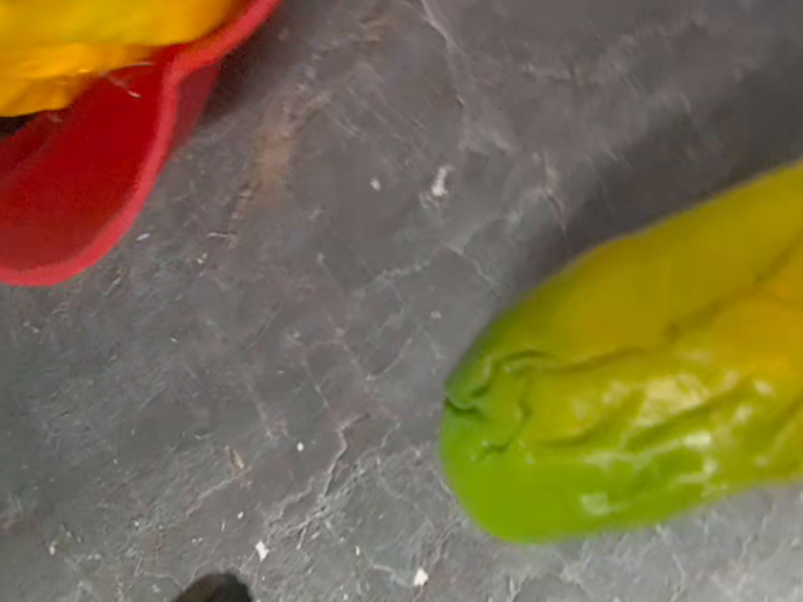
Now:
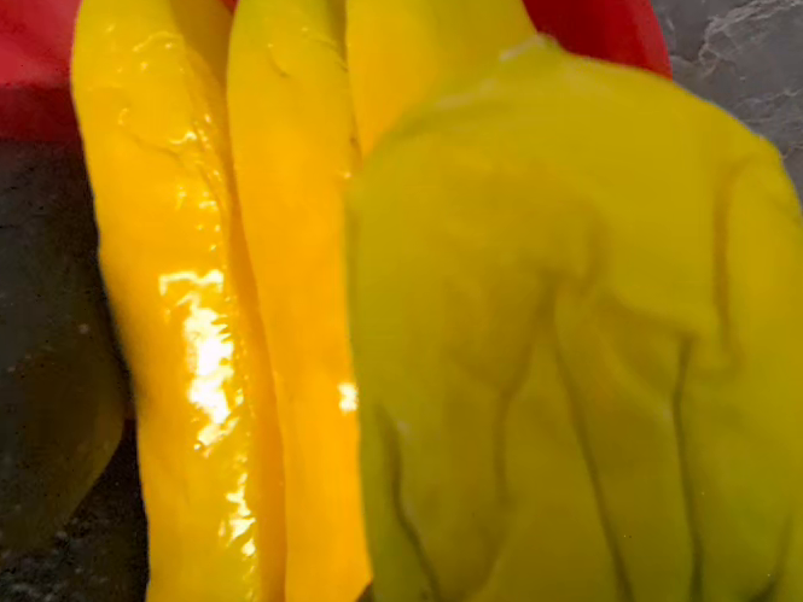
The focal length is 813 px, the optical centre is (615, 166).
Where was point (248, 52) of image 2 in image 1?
out of view
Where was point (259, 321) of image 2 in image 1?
out of view
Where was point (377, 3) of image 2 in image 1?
out of view
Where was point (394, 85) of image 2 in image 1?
out of view
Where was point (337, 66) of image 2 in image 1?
out of view
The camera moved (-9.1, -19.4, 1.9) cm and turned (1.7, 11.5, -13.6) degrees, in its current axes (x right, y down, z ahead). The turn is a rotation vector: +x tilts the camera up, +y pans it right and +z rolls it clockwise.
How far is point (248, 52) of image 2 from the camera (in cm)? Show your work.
In image 1: out of view, so can't triangulate
Depth by eye ≈ 14.0 cm
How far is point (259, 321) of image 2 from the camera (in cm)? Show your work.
In image 1: out of view, so can't triangulate
Depth by eye ≈ 14.6 cm
